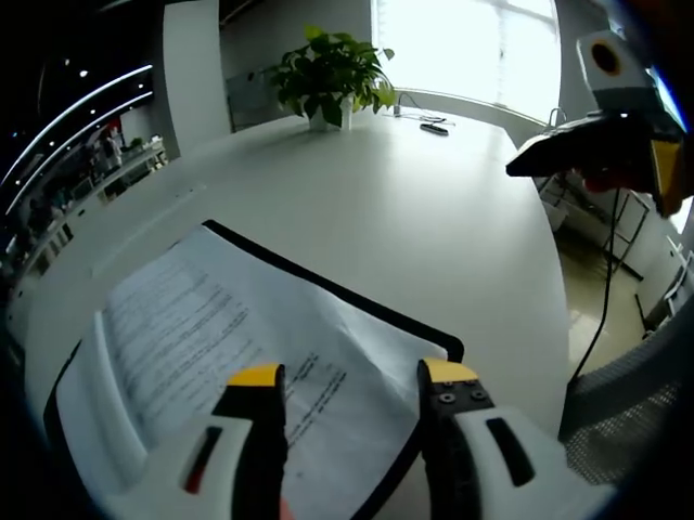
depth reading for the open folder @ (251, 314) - 0.148m.
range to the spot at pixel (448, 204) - 0.268m.
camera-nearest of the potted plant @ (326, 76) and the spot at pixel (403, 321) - The spot at pixel (403, 321).
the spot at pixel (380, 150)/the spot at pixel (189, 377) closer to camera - The spot at pixel (189, 377).
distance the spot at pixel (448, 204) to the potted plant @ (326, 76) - 0.497m.
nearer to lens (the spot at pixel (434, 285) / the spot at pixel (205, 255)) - The spot at pixel (434, 285).
